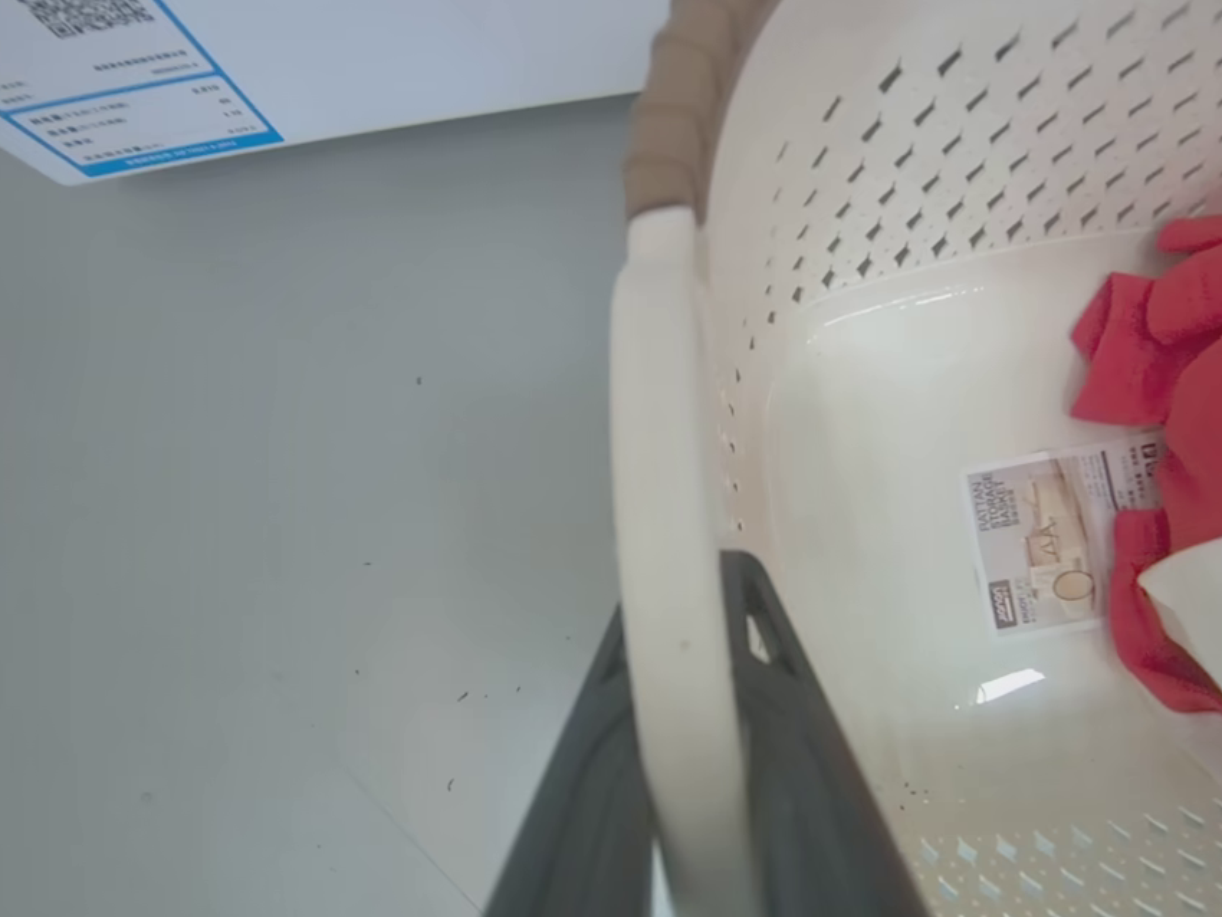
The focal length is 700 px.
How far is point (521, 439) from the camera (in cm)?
21.9
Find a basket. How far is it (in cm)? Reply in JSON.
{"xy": [896, 184], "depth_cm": 18.3}
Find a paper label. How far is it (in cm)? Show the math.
Location: (1050, 498)
Endpoints: (1061, 451), (1089, 627)
Size in the image = sqrt((1089 - 1061)^2 + (627 - 451)^2) = 178 px
Physical size: about 5.8 cm
Depth = focal length * physical size / size in the image = 700 * 5.8 / 178 = 22.8 cm
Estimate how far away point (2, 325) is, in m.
0.215
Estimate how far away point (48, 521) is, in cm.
21.3
